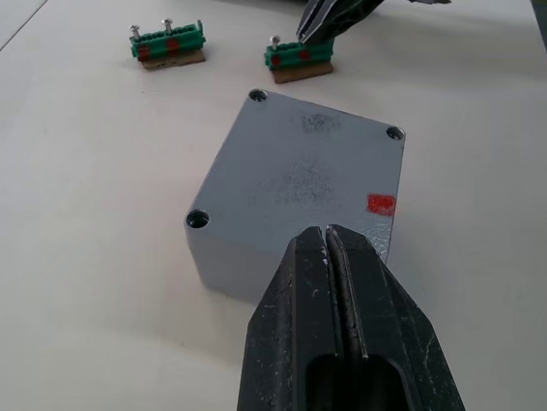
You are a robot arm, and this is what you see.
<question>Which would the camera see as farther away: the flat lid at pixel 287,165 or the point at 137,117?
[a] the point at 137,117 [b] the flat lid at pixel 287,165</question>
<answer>[a] the point at 137,117</answer>
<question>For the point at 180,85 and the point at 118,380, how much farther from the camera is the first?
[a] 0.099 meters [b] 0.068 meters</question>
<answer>[a] 0.099 meters</answer>
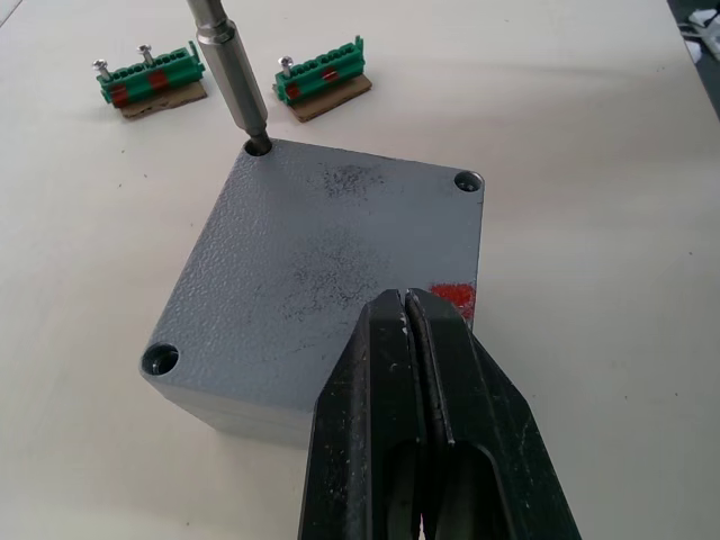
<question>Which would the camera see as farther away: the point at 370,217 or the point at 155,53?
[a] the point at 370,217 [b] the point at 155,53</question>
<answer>[b] the point at 155,53</answer>
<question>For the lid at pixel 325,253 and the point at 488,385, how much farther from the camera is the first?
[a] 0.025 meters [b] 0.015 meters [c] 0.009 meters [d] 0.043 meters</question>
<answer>[d] 0.043 meters</answer>
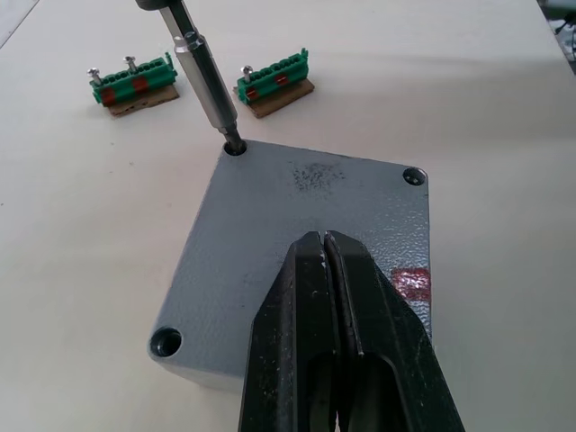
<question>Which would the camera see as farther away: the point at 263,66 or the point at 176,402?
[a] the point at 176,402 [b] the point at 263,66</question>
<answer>[b] the point at 263,66</answer>
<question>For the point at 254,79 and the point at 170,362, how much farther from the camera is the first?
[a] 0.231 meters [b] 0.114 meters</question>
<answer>[b] 0.114 meters</answer>
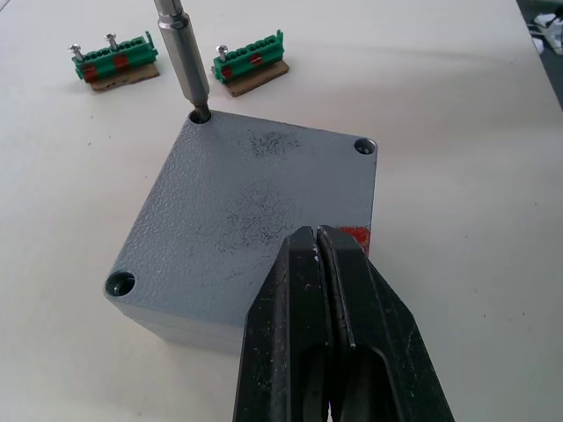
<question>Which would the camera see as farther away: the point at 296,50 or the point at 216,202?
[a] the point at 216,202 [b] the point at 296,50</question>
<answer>[b] the point at 296,50</answer>
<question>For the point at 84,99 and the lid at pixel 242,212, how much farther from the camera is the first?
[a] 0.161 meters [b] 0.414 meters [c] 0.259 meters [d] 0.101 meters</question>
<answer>[d] 0.101 meters</answer>
